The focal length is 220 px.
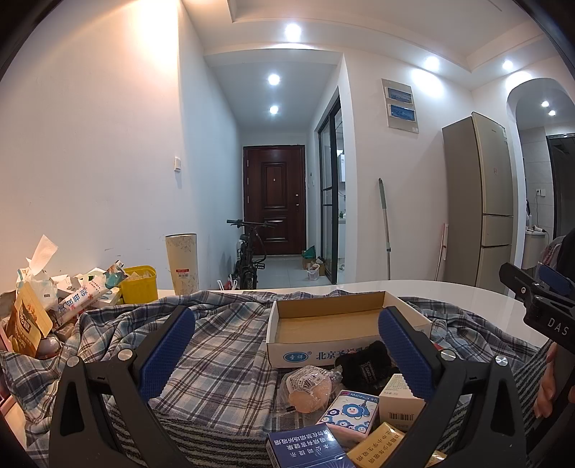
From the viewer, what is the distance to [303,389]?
0.613ft

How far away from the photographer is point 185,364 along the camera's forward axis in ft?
0.886

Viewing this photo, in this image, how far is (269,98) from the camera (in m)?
2.559

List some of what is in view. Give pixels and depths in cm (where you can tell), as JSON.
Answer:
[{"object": "empty cardboard box", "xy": [334, 320], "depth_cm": 41.1}, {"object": "dark blue cigarette pack", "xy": [306, 450]}, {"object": "tall cream canister", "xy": [182, 263], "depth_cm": 49.4}, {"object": "blue cartoon pack", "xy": [350, 418], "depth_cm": 15.5}, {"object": "gold pack", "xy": [377, 446]}, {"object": "wrapped pink ball", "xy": [309, 391], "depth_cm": 18.4}]

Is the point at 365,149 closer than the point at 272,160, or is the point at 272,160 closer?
the point at 365,149

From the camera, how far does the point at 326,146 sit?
9.377 ft

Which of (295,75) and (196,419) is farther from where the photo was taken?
(295,75)

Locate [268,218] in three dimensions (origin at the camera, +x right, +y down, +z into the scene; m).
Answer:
(-0.371, -0.487, 4.303)

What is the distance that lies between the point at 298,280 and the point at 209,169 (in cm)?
182.9

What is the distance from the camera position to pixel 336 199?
2.623m

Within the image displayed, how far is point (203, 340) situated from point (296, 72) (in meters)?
2.537

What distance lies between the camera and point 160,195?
1.097 metres

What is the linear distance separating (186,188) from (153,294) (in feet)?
4.077

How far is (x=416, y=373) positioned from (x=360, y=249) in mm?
1668

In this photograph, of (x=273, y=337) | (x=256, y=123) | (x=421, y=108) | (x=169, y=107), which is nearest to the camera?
(x=273, y=337)

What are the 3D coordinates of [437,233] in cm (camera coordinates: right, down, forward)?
(135.7, -9.2, 166.7)

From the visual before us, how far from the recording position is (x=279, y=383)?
9.77 inches

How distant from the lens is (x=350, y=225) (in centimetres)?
178.0
